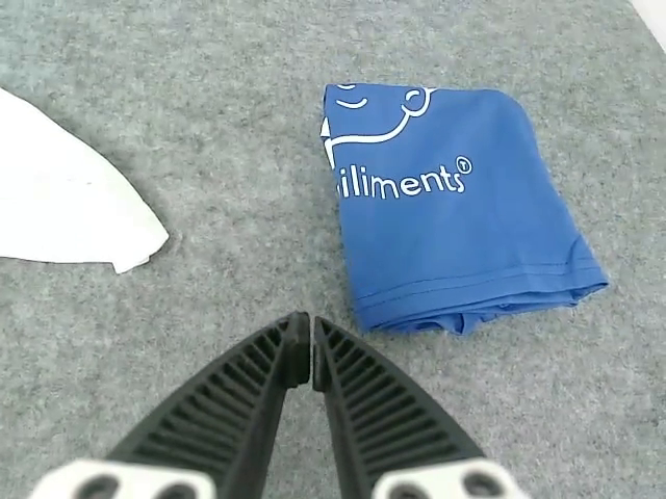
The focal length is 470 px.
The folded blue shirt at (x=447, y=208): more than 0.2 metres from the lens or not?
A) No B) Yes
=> B
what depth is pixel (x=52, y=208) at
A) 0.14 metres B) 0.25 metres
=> B
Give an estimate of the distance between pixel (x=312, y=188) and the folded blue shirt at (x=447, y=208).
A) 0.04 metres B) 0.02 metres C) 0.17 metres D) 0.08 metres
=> D
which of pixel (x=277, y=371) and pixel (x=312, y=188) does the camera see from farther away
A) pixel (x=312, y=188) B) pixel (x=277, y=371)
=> A
